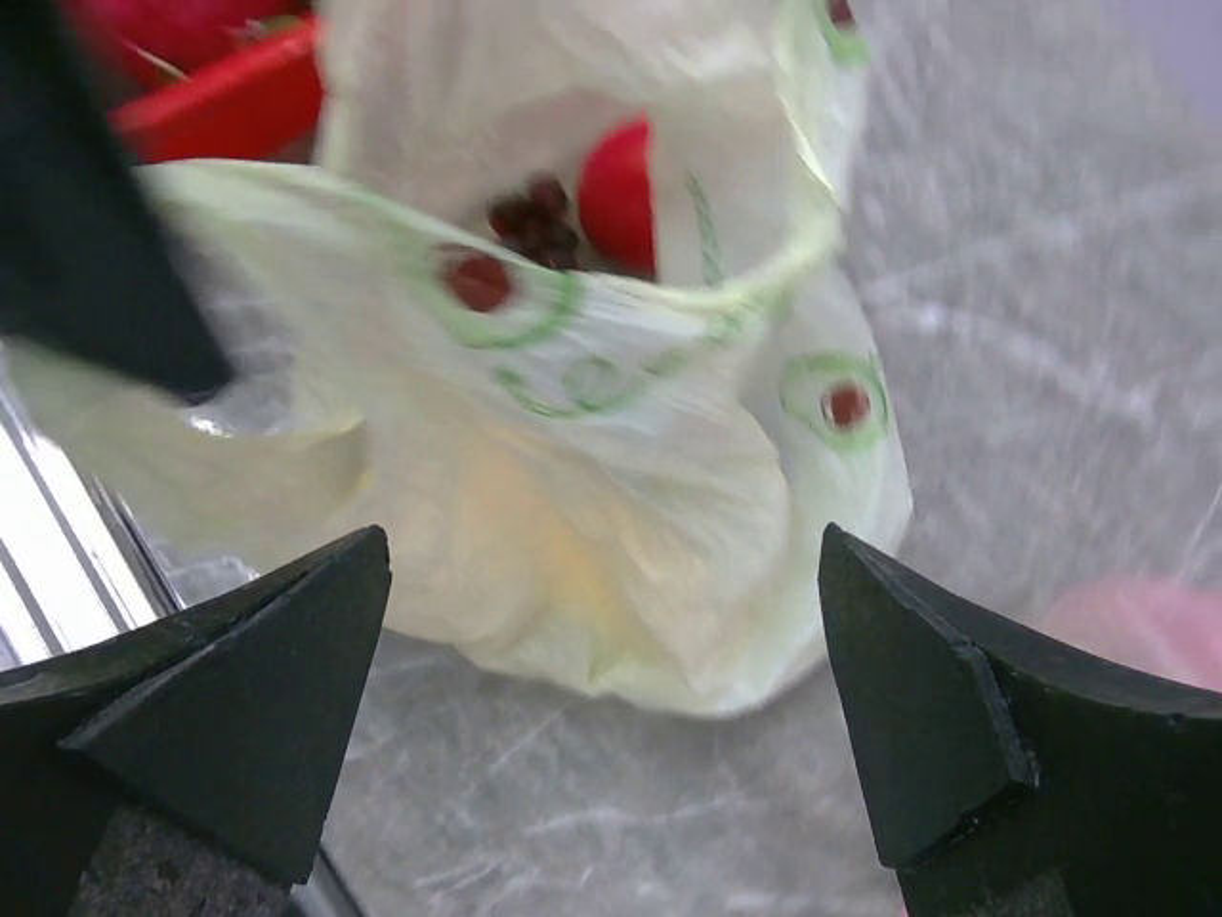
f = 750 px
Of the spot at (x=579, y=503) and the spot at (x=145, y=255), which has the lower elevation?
the spot at (x=579, y=503)
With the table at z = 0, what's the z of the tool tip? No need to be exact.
roughly 25cm
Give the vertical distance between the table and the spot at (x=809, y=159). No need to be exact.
roughly 19cm
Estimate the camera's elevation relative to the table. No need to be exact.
roughly 40cm
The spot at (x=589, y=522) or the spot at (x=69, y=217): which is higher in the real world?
the spot at (x=69, y=217)
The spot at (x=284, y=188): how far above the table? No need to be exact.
roughly 24cm
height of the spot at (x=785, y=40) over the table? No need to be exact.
roughly 20cm
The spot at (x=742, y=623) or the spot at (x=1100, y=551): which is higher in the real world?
the spot at (x=742, y=623)
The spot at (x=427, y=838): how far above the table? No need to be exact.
roughly 0cm
